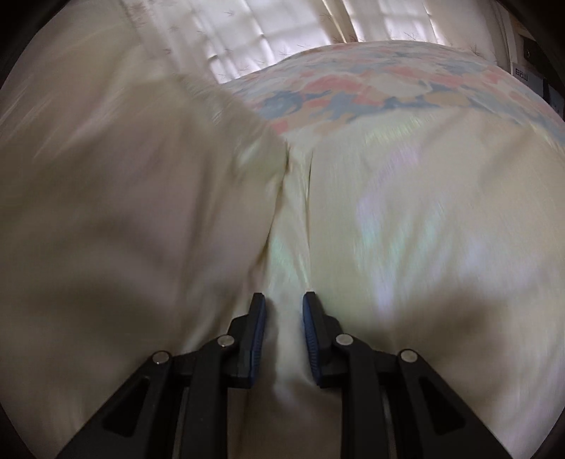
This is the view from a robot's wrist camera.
the surface at column 252, row 365 distance from lens: 69 mm
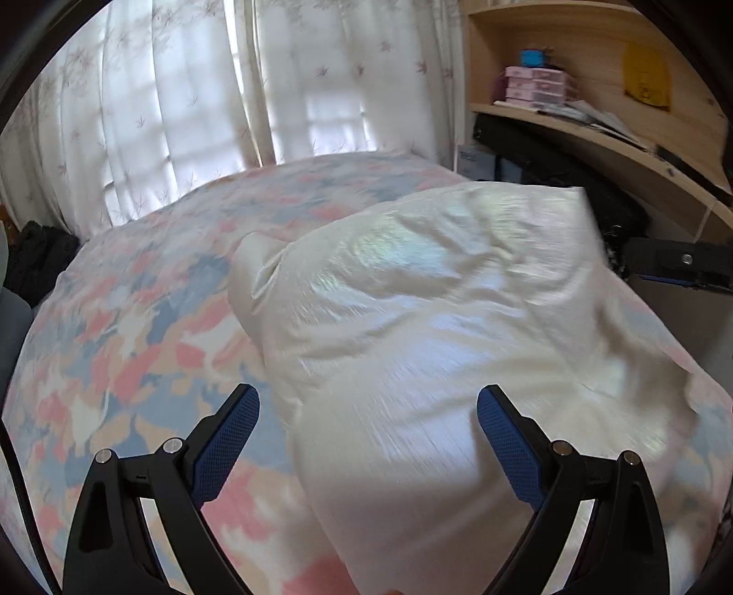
the surface at column 274, row 215 distance from lens: 614 mm
